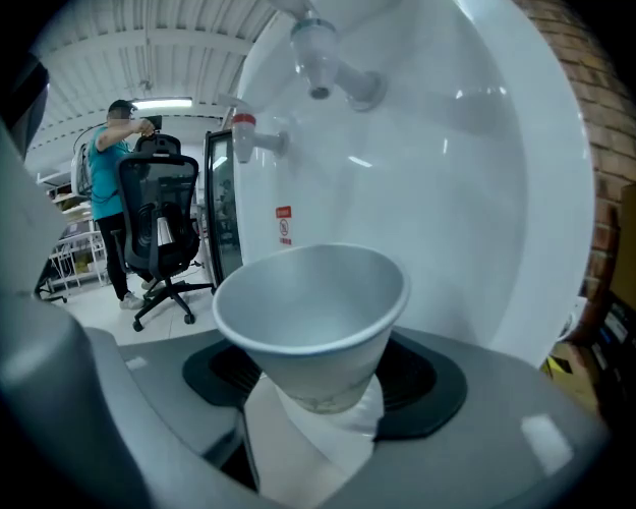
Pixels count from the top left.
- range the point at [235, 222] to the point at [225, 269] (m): 0.25
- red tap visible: yes
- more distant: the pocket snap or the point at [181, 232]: pocket snap not visible
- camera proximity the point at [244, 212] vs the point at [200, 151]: point at [244, 212]
